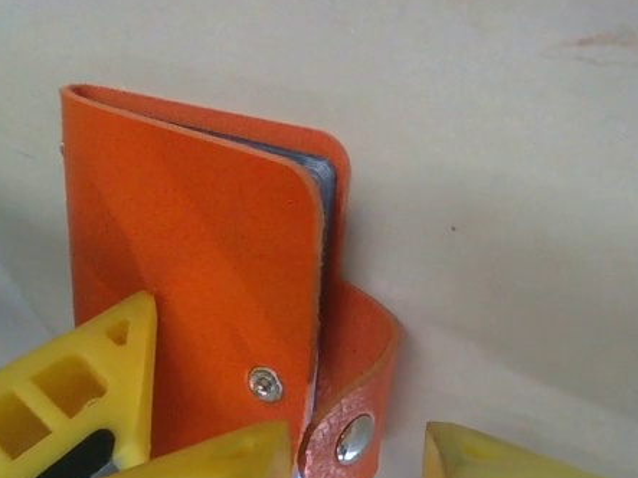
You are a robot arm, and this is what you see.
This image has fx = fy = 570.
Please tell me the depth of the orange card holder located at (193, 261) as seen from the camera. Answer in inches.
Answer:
4.6 inches.
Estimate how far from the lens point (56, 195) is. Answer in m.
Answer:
0.157 meters.
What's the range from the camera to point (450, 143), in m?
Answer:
0.100 meters.
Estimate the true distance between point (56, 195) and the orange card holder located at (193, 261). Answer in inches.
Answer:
2.5 inches.
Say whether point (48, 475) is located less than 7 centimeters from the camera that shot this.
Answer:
No.
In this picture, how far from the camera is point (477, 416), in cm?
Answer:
11.3 centimeters.
